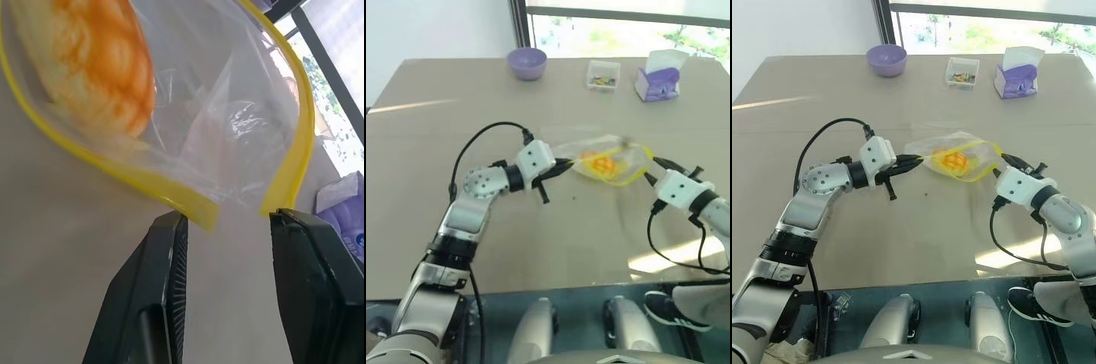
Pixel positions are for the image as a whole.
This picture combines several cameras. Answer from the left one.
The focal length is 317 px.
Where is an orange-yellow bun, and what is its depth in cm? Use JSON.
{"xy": [88, 55], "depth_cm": 12.2}
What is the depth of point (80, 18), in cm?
11.8
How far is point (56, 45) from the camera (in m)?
0.121
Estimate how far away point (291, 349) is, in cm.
7.7
